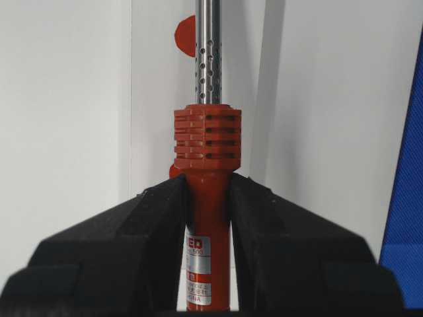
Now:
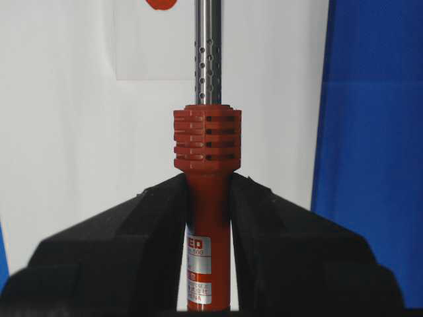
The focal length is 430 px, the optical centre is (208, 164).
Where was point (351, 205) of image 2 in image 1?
out of view
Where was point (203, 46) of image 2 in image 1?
moved
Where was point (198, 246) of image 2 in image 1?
moved
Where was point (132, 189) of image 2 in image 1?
out of view
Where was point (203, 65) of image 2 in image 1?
moved
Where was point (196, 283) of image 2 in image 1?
moved
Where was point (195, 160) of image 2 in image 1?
moved
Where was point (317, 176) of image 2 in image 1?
out of view
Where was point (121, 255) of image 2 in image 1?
on the gripper
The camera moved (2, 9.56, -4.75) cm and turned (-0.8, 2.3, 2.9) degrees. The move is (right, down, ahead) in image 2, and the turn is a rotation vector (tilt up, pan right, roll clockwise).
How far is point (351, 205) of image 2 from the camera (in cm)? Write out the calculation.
Same point in image 1: out of view, so can't triangulate
Estimated depth ≈ 35.0 cm
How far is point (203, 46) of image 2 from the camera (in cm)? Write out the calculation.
Same point in image 1: it moved, so can't triangulate
Estimated depth ≈ 14.8 cm
